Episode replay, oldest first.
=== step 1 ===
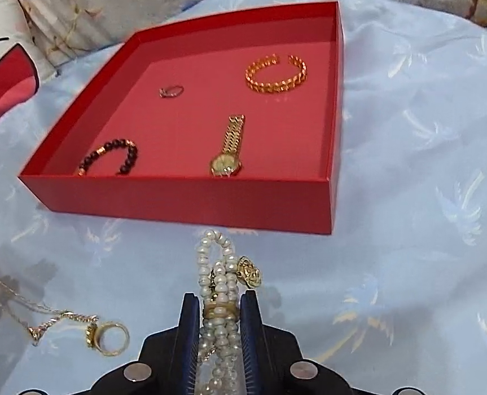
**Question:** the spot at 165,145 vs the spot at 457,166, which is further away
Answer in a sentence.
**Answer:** Comparing how far the spot at 165,145 and the spot at 457,166 are from the camera, the farther is the spot at 165,145.

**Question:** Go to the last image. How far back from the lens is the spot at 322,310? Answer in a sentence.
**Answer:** The distance between the lens and the spot at 322,310 is 0.17 m.

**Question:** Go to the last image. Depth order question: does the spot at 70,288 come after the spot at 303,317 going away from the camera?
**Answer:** Yes

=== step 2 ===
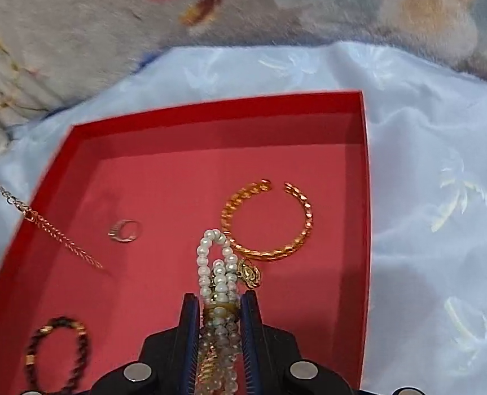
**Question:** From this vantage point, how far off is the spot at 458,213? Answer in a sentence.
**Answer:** From the viewpoint of this photo, the spot at 458,213 is 0.18 m away.

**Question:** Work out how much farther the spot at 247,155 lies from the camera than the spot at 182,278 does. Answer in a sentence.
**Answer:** The additional distance from the camera to the spot at 247,155, beyond the spot at 182,278, is 0.04 m.

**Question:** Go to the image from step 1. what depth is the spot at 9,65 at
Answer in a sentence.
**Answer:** The distance between the camera and the spot at 9,65 comes out to 0.47 m.

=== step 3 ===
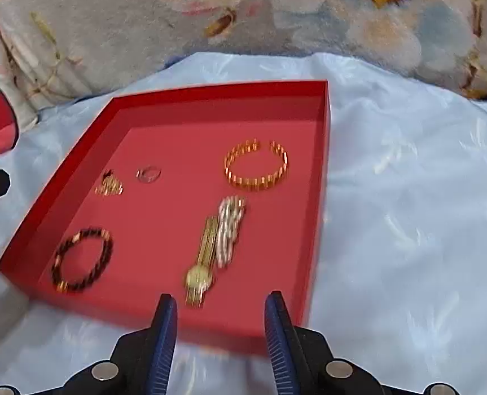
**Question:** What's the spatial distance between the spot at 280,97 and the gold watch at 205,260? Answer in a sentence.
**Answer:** The straight-line distance between the spot at 280,97 and the gold watch at 205,260 is 0.18 m.

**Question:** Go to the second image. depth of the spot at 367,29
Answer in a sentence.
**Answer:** From the lens, the spot at 367,29 is about 0.25 m away.

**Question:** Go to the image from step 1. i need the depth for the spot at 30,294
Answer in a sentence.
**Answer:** The depth of the spot at 30,294 is 0.21 m.

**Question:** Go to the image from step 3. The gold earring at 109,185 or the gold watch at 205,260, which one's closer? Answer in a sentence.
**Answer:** Of the gold watch at 205,260 and the gold earring at 109,185, the camera is closer to the gold watch.

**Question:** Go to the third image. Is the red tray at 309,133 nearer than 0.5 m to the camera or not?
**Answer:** Yes

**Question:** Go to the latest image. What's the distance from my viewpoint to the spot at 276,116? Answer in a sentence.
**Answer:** The z-distance from the camera to the spot at 276,116 is 0.35 m.

